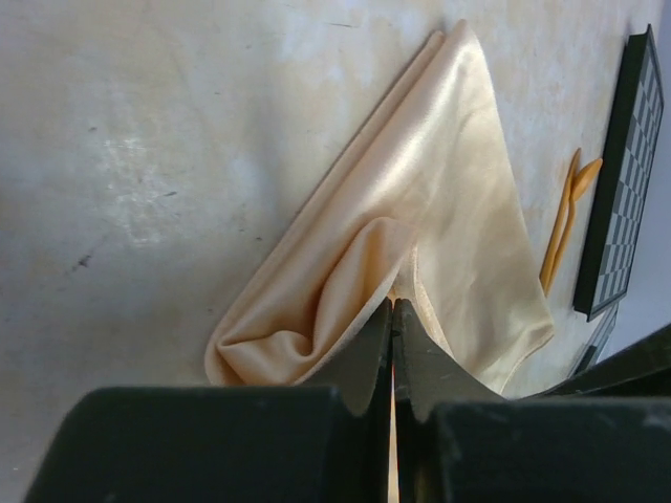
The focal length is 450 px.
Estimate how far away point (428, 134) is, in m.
0.173
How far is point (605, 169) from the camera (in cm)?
48.5
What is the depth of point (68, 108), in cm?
8.5
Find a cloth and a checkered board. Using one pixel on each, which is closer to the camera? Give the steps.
Cloth: pixel (407, 231), depth: about 15.2 cm
Checkered board: pixel (637, 105), depth: about 49.2 cm
Compare the depths: 15.2 < 49.2
Closer: cloth
